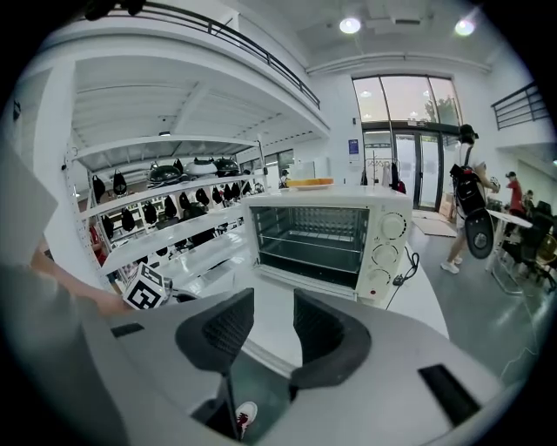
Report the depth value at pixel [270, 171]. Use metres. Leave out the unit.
5.26
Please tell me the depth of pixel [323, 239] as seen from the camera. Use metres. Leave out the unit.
0.50
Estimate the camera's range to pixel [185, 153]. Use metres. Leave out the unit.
1.27
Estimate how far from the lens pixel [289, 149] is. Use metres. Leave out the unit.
4.47
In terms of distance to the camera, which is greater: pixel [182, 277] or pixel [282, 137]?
pixel [282, 137]
